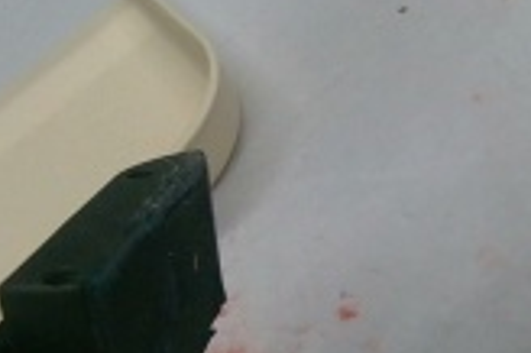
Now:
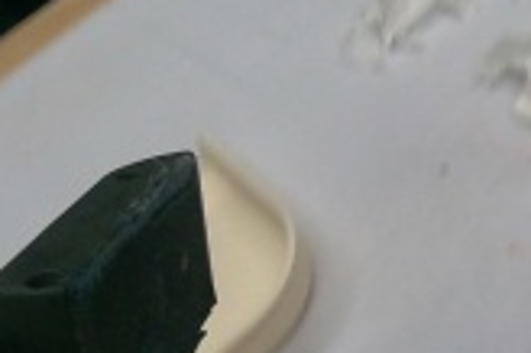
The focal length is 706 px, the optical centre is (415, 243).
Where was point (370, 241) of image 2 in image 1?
[311, 86]
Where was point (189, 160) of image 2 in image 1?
on the gripper
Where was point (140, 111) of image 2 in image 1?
out of view
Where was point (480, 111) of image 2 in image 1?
out of view
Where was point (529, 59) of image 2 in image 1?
out of view
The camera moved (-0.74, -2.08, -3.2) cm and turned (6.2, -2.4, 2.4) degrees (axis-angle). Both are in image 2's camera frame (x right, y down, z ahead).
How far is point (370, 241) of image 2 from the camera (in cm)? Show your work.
Same point in image 1: (311, 86)
Lens distortion: small
Without the rotation = (311, 86) rotated by (-6.2, 2.4, -2.4) degrees = (338, 169)
Disparity in y = 169 − 241 = -72 px
Pixels from centre = 169 − 243 = -74 px
Depth = (focal length × move down − pixels from centre × move ahead) ÷ disparity = (706 × (-2.08) − (-74) × (-3.2)) ÷ (-72) = (-1468.48 − 236.8) ÷ (-72) = -1705.28 ÷ (-72) = 23.7 cm
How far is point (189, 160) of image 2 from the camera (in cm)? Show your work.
Same point in image 1: it moves with the camera, so can't triangulate
Depth ≈ 10.6 cm
